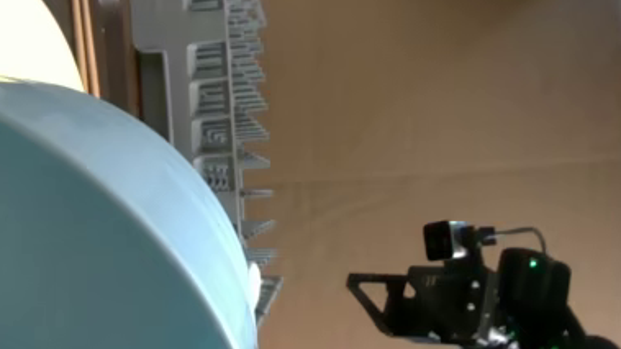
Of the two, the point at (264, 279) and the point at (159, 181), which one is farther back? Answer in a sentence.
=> Of the point at (264, 279) and the point at (159, 181), the camera is farther from the point at (264, 279).
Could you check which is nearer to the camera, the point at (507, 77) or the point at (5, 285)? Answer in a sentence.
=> Checking the point at (507, 77) against the point at (5, 285), the one with less depth is the point at (5, 285).
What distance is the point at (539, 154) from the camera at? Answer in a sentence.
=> The range from the camera to the point at (539, 154) is 106.5 centimeters.
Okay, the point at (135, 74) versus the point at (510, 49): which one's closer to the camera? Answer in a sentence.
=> From the camera's viewpoint, the closer of the point at (135, 74) and the point at (510, 49) is the point at (135, 74).
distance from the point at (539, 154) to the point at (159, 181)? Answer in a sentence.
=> The Euclidean distance from the point at (539, 154) to the point at (159, 181) measures 107.9 centimeters.
